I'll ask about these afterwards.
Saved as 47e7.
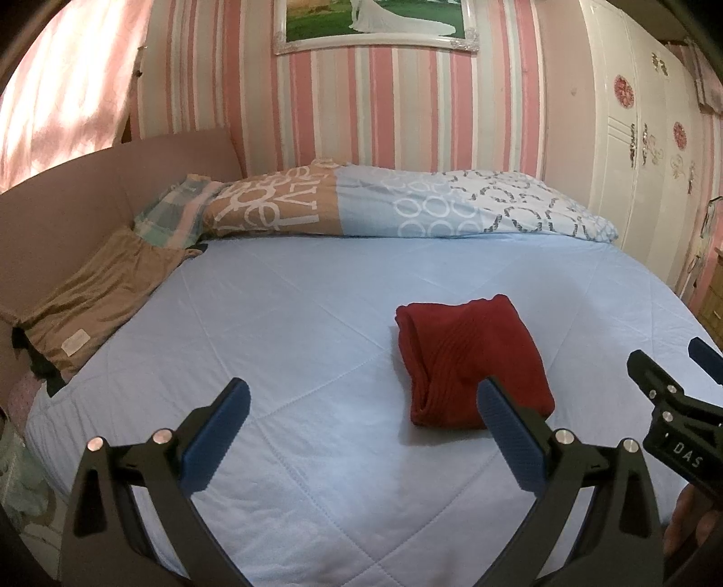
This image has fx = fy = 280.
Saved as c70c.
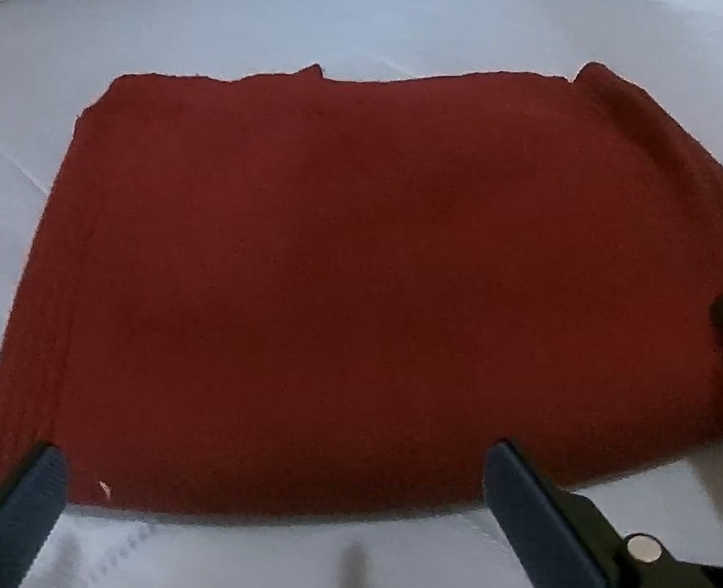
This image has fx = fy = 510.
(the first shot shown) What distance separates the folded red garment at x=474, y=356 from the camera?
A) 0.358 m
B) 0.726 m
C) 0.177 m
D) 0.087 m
A
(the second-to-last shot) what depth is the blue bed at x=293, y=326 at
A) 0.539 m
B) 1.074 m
A
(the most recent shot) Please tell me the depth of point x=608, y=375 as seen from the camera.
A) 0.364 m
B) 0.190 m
B
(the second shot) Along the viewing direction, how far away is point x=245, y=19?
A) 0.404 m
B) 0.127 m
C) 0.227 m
A
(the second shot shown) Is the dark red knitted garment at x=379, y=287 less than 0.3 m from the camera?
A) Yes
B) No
A
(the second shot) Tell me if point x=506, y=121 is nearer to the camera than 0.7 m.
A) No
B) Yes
B
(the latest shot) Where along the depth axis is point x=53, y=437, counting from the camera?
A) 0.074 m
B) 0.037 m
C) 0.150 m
C
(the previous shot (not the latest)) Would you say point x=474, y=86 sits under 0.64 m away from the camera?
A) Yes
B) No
B
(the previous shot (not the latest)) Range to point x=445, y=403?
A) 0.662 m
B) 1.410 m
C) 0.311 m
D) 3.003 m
C
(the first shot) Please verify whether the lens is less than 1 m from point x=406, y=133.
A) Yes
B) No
B
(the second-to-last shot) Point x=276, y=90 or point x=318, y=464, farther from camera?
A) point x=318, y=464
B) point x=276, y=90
B
